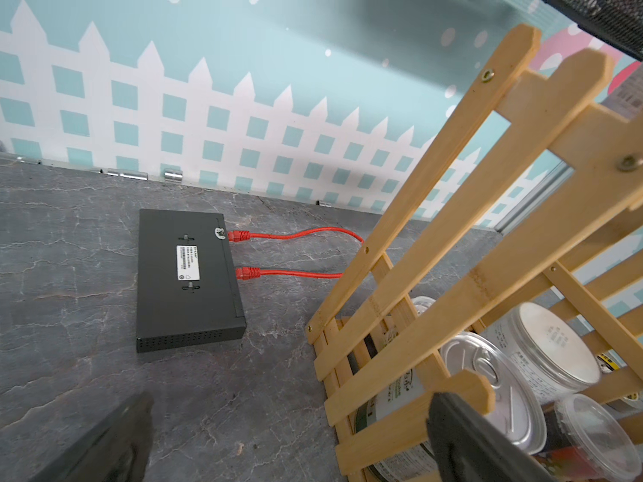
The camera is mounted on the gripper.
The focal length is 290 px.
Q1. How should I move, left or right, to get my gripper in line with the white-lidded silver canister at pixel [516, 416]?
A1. Right.

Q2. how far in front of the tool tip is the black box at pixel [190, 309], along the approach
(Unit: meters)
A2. 0.161 m.

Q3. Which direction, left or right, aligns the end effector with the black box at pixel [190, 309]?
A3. Left.

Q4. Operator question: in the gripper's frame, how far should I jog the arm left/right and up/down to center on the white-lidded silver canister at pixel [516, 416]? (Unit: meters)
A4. Right: 0.147 m, then down: 0.085 m.

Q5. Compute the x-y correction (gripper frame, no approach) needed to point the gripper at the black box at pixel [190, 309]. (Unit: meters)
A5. Left: 0.093 m, then down: 0.086 m.

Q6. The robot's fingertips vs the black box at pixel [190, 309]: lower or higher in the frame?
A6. Lower.

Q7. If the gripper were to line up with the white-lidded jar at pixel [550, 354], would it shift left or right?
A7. Right.

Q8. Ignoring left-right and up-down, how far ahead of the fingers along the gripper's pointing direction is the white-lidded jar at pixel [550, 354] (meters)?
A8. 0.130 m.

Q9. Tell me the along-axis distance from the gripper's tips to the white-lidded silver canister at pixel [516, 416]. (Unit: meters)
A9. 0.057 m.

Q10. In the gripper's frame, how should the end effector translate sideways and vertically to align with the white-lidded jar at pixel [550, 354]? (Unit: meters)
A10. Right: 0.240 m, then down: 0.111 m.

